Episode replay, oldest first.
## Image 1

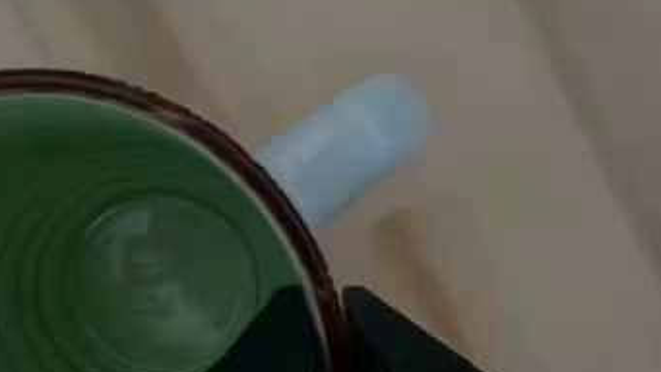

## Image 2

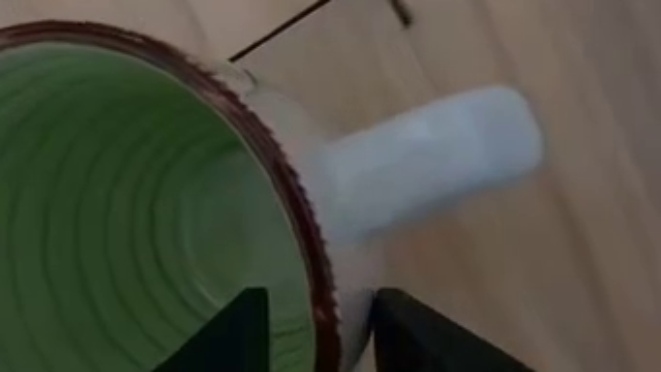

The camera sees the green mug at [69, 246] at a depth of 13.0 cm.
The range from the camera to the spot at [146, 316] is 14.6 cm.
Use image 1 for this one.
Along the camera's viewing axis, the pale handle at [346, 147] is 10.4 cm out.
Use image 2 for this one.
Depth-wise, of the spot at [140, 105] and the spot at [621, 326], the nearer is the spot at [140, 105].
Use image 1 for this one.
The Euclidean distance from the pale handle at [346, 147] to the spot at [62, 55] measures 18.1 cm.
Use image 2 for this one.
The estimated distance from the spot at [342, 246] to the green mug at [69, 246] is 7.2 cm.
